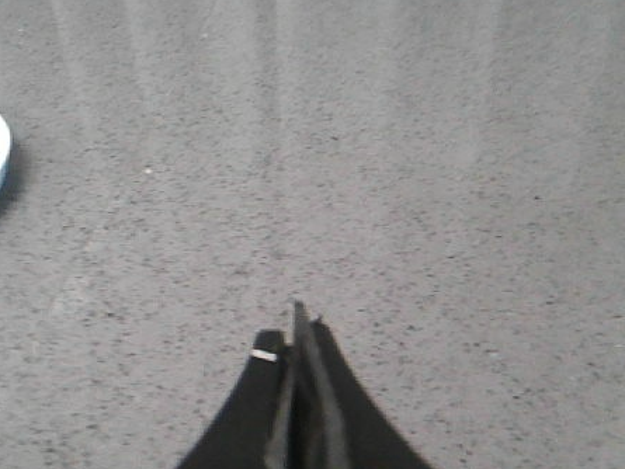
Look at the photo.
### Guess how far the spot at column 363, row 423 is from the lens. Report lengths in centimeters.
Approximately 8.5 centimeters.

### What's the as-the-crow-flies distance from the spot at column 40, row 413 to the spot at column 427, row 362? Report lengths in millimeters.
Approximately 158 millimeters.

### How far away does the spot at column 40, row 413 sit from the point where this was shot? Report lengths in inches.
Approximately 10.8 inches.

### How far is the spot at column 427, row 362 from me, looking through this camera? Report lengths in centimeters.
Approximately 29.6 centimeters.

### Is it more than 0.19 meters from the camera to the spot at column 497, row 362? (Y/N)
Y.

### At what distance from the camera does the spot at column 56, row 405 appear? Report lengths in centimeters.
Approximately 27.8 centimeters.

